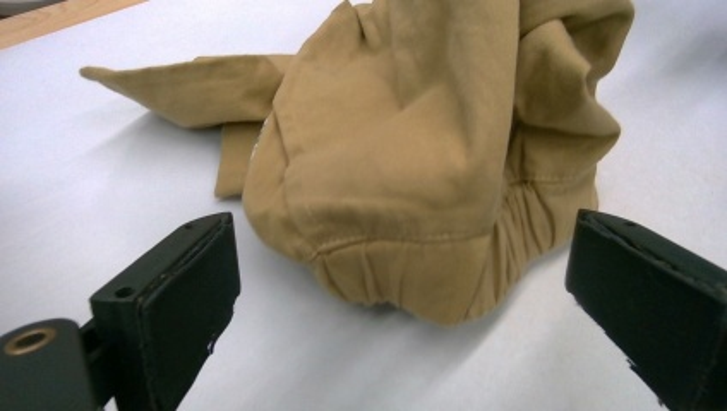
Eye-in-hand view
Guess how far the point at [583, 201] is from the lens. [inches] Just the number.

6.5

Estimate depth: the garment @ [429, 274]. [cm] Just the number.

12.7

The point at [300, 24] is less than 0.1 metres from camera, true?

No

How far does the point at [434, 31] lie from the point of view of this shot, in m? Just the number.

0.140

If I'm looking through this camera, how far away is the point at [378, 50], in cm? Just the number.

20.5

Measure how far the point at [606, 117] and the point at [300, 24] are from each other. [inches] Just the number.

9.5

